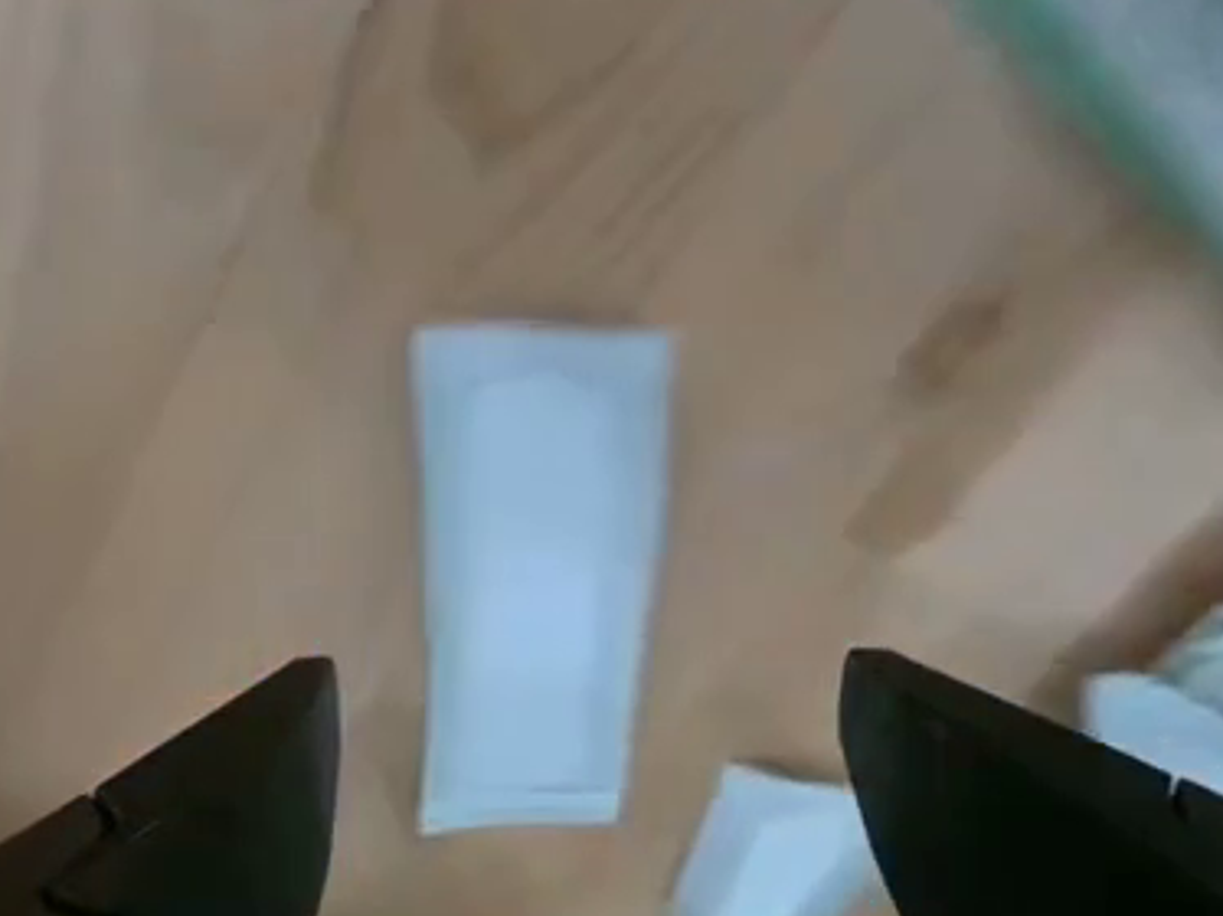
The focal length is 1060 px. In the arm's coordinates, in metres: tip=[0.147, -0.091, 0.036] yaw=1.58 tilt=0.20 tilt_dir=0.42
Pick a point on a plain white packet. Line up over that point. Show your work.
Plain white packet: at (537, 397)
Spot straight below the gripper: (535, 484)
Gap right in the image ≈ 0.000 m
Gap up in the image ≈ 0.013 m
Image right, in the arm's axes = (cos(yaw), sin(yaw)) = (cos(1.58), sin(1.58)) = (-0.009, 1.000)
Image up, in the arm's axes = (-sin(yaw), cos(yaw)) = (-1.000, -0.009)
Move = gap right × image right + gap up × image up = 0.000 × (-0.009, 1.000) + 0.013 × (-1.000, -0.009) = (-0.013, 0.000) m
New position = tip + move = (0.147, -0.091) + (-0.013, 0.000) = (0.134, -0.091) m
Distance to move = √((-0.013)² + 0.000²) = 0.013 m
Lined up to begin with (within 0.02 m)? 0.013 < 0.02, so yes
